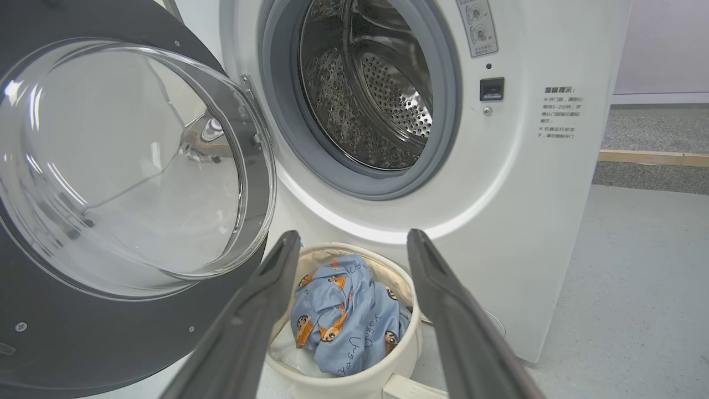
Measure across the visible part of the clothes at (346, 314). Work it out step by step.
Physical span ≈ 14.4 cm
Edges: (307, 349), (382, 283)
Span in pixels = √((382 − 307)² + (349 − 283)²) = 100 px
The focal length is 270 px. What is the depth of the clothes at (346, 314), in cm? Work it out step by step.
Distance from the camera = focal length × physical span ÷ span in pixels = 270 × 14.4 ÷ 100 = 38.9 cm
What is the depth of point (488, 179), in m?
0.297
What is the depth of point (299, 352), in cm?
41.0
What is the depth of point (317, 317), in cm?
39.9
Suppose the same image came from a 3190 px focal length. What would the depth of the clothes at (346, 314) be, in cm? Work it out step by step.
Distance from the camera = focal length × physical span ÷ span in pixels = 3190 × 14.4 ÷ 100 = 459.4 cm
